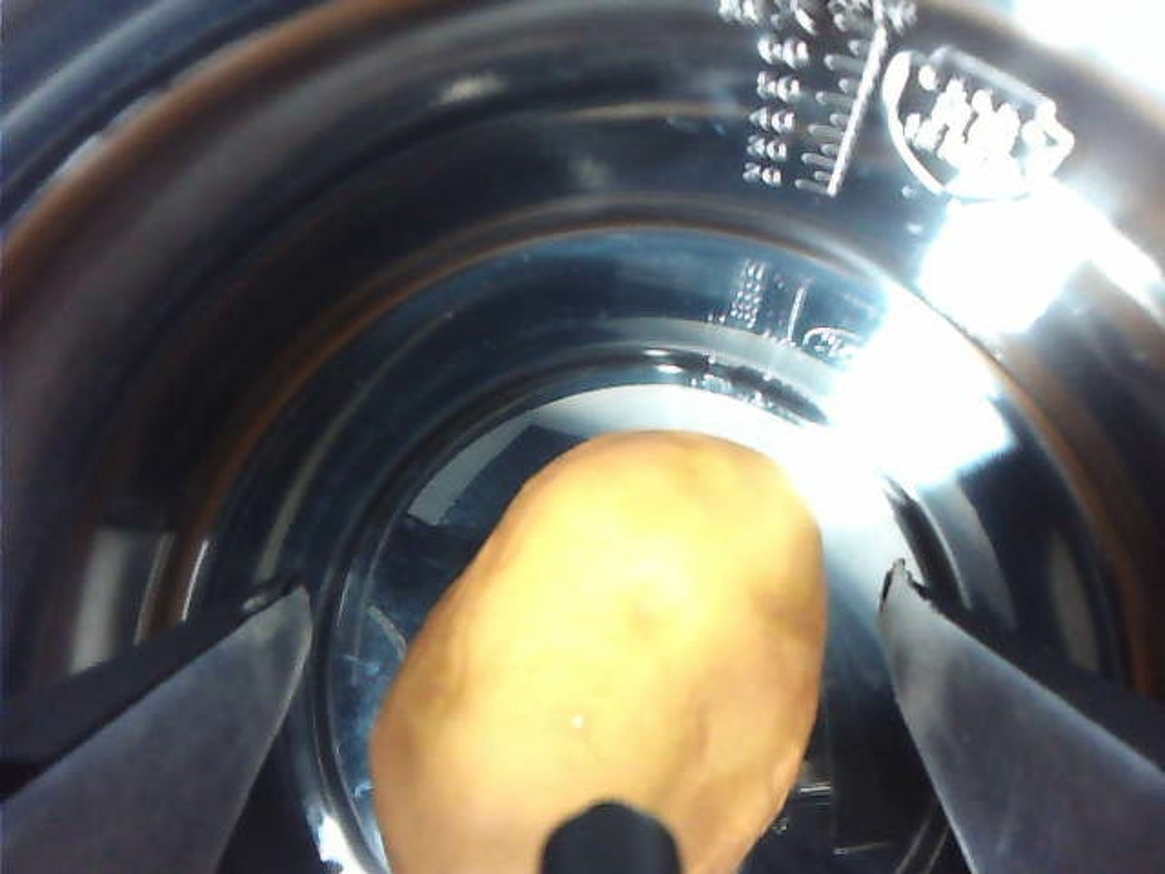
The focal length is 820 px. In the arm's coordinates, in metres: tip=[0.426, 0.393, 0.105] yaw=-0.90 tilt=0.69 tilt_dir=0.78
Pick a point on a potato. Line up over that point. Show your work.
Potato: at (625, 645)
Going straight down, the gripper lands at: (596, 592)
Error right in the image ≈ 0.006 m
Error up in the image ≈ -0.010 m
Image right, in the arm's axes = (cos(yaw), sin(yaw)) = (cos(-0.90), sin(-0.90)) = (0.622, -0.783)
Image up, in the arm's axes = (-sin(yaw), cos(yaw)) = (0.783, 0.622)
Move = error right × image right + error up × image up = 0.006 × (0.622, -0.783) + (-0.010) × (0.783, 0.622) = (-0.004, -0.011) m
New position = tip + move = (0.426, 0.393) + (-0.004, -0.011) = (0.422, 0.382) m
Distance to move = √((-0.004)² + (-0.011)²) = 0.012 m
Lined up before the move (within 0.02 m)? 0.012 < 0.02, so yes
